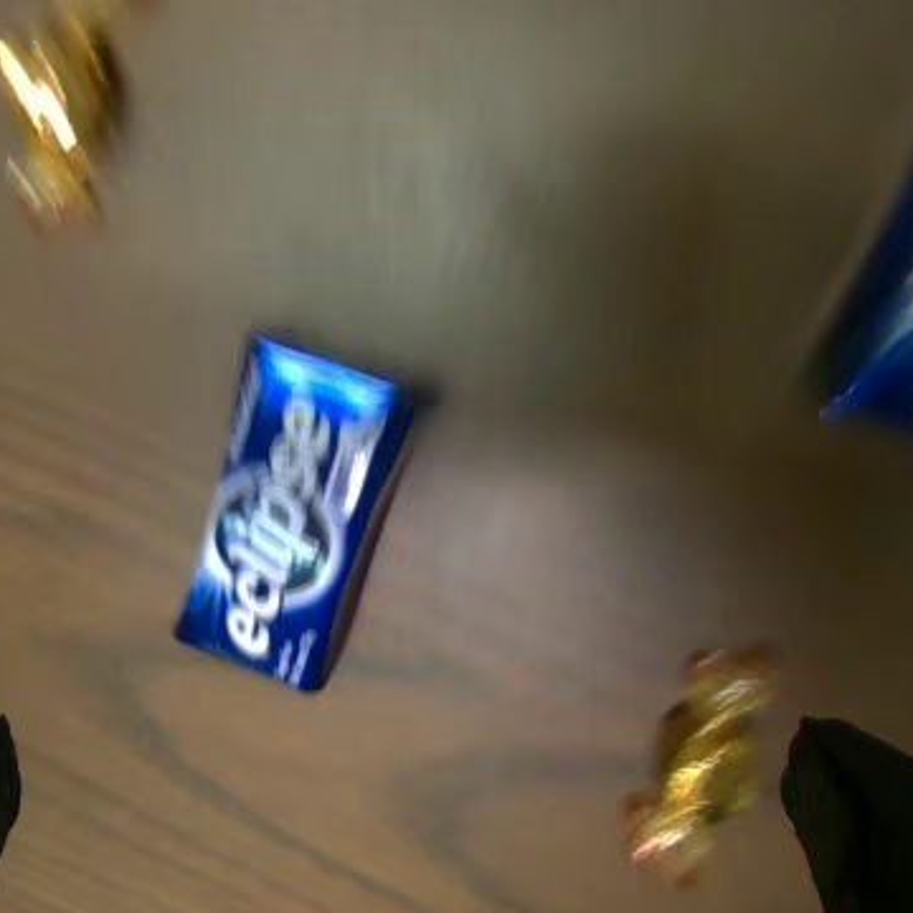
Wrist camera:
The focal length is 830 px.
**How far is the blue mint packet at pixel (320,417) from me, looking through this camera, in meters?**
0.174 meters

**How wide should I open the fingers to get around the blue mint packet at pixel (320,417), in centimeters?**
3.6 centimeters

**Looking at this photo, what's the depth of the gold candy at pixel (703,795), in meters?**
0.187 meters

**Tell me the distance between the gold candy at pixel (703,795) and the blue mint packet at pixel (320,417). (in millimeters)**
121 millimeters

